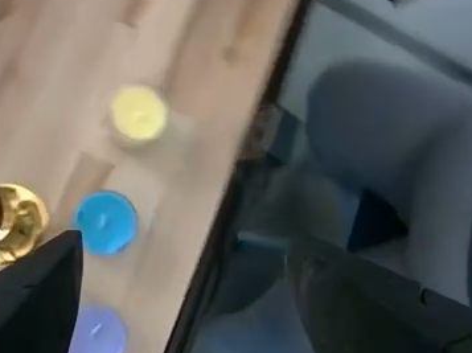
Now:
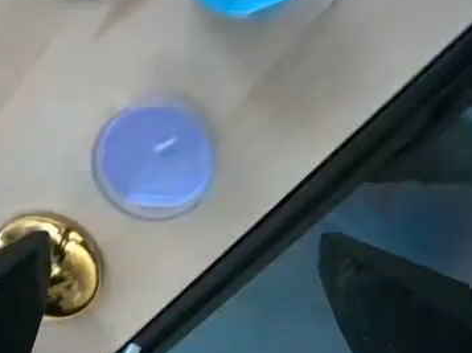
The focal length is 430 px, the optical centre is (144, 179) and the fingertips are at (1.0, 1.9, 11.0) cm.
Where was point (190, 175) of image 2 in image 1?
[114, 340]
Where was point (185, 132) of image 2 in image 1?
[104, 318]
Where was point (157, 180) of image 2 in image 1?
[97, 350]
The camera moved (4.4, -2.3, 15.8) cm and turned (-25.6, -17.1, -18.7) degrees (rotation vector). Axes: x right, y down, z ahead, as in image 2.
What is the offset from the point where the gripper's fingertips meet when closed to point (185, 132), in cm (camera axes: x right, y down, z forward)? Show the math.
Same point in image 1: (104, 318)
Lens distortion: small
Without the rotation = (104, 318) rotated by (25.6, 17.1, 18.7) degrees = (222, 125)
Disparity in x = 222 - 185 = 37 px
Pixels from centre = 222 - 144 = 78 px
Depth = (focal length * move right - pixels from centre * move ahead) / disparity = (430 * 4.4 - 78 * 15.8) / 37 = (1892 - 1232.4) / 37 = 659.6 / 37 = 17.8 cm
Right of the camera = (x - centre x) * depth / focal length = (185 - 144) * 17.8 / 430 = 1.7 cm
Down from the camera = (y - centre y) * depth / focal length = (132 - 179) * 17.8 / 430 = -1.9 cm
From the fingertips = (right, down, depth) - fingertips = (1.7, -1.9, 17.8) - (1.0, 1.9, 11.0) = (0.7, -3.8, 6.8) cm
Between the fingers? no
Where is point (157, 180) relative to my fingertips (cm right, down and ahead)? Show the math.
Same point in image 1: (97, 350)
Lens distortion: small
Without the rotation = (97, 350) rotated by (25.6, 17.1, 18.7) degrees = (206, 150)
Disparity in x = 206 - 157 = 49 px
Pixels from centre = 206 - 144 = 62 px
Depth = (focal length * move right - pixels from centre * move ahead) / disparity = (430 * 4.4 - 62 * 15.8) / 49 = (1892 - 979.6) / 49 = 912.4 / 49 = 18.6 cm
Right of the camera = (x - centre x) * depth / focal length = (157 - 144) * 18.6 / 430 = 0.6 cm
Down from the camera = (y - centre y) * depth / focal length = (180 - 179) * 18.6 / 430 = 0.0 cm
From the fingertips = (right, down, depth) - fingertips = (0.6, 0.0, 18.6) - (1.0, 1.9, 11.0) = (-0.4, -1.9, 7.6) cm
Between the fingers? no
